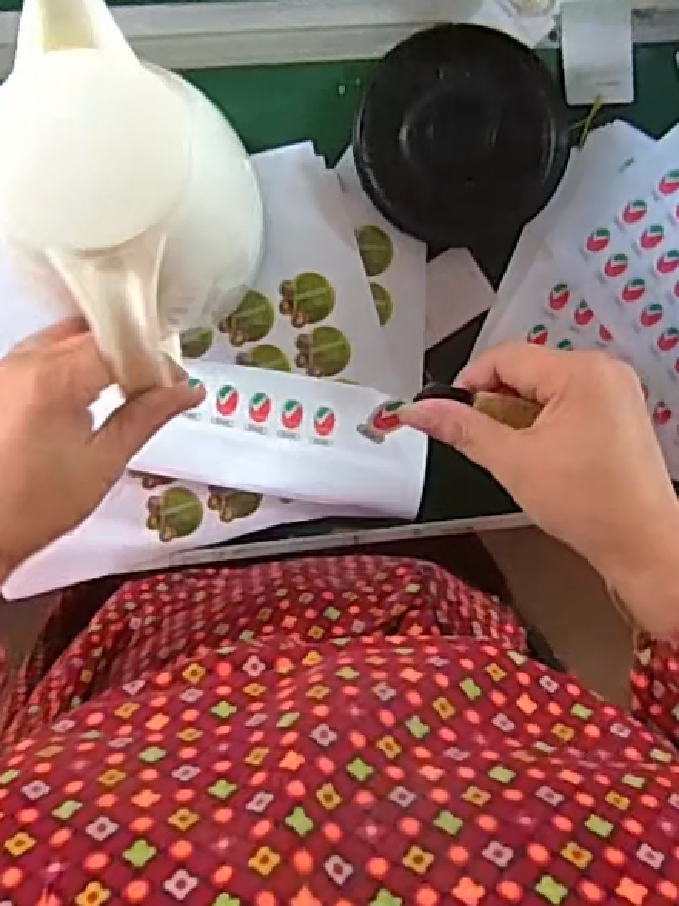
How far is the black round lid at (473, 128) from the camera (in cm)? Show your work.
Opposite edges: (475, 23), (475, 255)
Real span ≈ 15.2 cm
Span in pixels = 255 − 23 = 232 px
Focal length ≈ 860 px
Distance from the camera = focal length × real span / span in pixels = 860 × 15.2 / 232 = 56.3 cm
